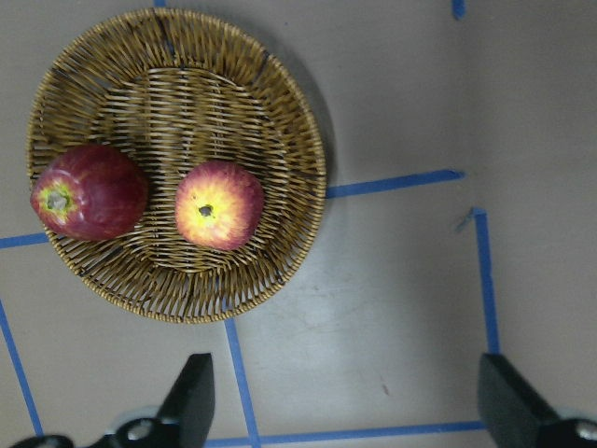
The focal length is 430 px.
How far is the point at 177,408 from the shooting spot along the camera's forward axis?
4.52 inches

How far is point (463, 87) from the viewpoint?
346 mm

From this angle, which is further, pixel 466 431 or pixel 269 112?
pixel 466 431

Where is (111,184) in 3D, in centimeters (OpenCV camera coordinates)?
(-14.2, -3.1, 32.4)

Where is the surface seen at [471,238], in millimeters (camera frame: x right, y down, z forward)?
(146, 11, 370)

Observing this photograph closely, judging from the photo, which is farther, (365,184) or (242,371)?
(242,371)

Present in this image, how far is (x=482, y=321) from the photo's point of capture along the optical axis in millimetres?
383

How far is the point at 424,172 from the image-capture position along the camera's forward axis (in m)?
0.36

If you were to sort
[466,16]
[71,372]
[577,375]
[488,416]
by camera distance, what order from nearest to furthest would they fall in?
[488,416] → [466,16] → [577,375] → [71,372]

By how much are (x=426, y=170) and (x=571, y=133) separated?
4.54 inches

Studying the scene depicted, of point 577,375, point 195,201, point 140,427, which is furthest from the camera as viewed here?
point 577,375

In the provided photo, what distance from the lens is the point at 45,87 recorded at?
338mm

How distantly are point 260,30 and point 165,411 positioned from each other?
317 mm

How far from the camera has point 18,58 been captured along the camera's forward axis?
14.90 inches

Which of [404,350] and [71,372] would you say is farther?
[71,372]

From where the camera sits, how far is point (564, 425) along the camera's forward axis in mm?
106

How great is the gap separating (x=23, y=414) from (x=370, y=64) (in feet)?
1.61

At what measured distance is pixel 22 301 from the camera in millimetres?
426

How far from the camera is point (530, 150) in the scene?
1.150ft

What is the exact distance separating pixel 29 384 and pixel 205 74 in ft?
1.19

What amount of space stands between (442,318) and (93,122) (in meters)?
0.35

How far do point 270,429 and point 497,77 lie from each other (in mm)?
379

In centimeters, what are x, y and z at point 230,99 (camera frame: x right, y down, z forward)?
(-5.9, -10.6, 36.3)
